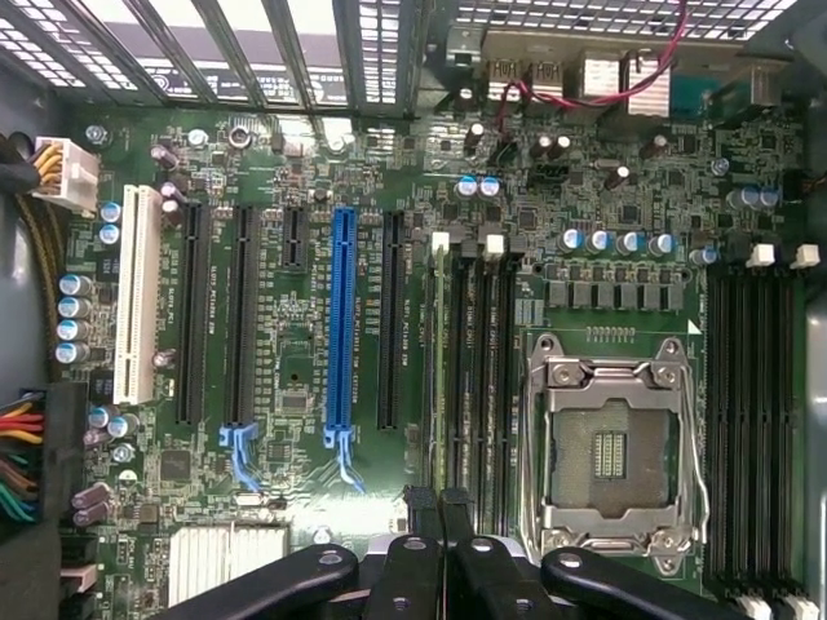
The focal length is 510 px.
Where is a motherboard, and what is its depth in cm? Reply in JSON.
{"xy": [284, 156], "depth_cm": 21.7}
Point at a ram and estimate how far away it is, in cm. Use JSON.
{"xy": [437, 361], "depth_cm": 21.4}
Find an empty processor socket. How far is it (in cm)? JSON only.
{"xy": [607, 452], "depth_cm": 21.7}
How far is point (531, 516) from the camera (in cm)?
21.5
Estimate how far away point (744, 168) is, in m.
0.229
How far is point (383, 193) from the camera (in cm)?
21.9
